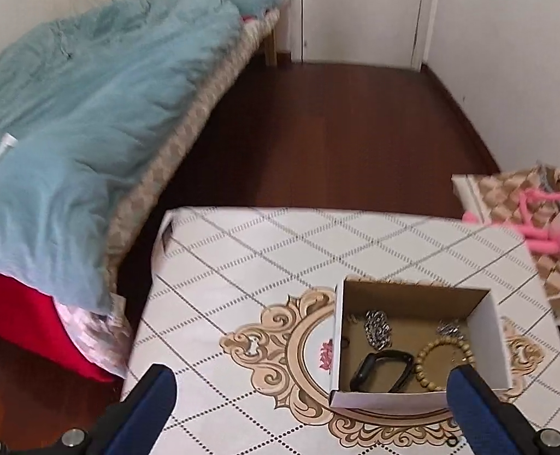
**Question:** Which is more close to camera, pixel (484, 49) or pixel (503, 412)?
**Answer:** pixel (503, 412)

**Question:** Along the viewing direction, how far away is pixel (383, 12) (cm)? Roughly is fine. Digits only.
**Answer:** 188

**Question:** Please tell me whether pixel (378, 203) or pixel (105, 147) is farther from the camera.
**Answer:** pixel (378, 203)

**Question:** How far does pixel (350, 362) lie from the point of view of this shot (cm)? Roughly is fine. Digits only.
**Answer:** 34

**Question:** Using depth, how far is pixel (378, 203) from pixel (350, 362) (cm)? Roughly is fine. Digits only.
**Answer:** 91

